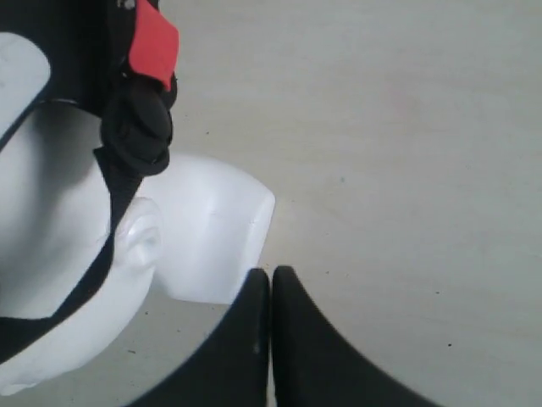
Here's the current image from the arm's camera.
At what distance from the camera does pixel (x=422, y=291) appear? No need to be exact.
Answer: About 16 inches.
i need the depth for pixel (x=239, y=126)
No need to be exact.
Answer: About 19 inches.
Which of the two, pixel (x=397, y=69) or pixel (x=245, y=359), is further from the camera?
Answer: Pixel (x=397, y=69).
